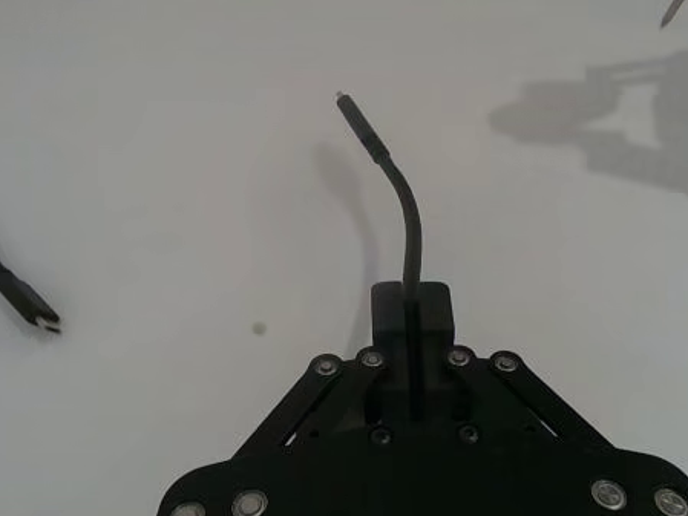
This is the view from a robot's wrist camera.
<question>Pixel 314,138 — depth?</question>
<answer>0.269 meters</answer>
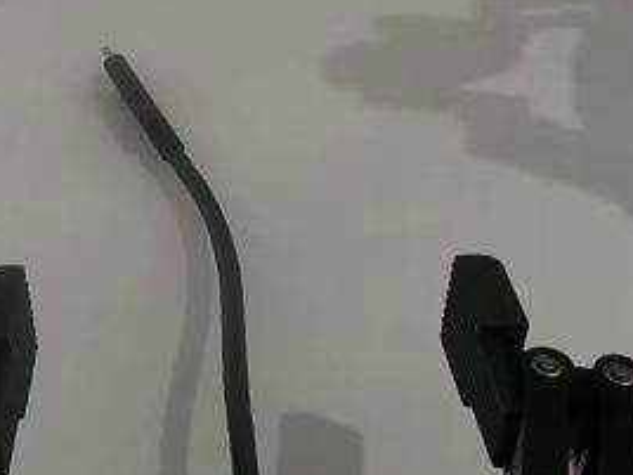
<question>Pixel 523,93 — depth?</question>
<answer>0.267 meters</answer>
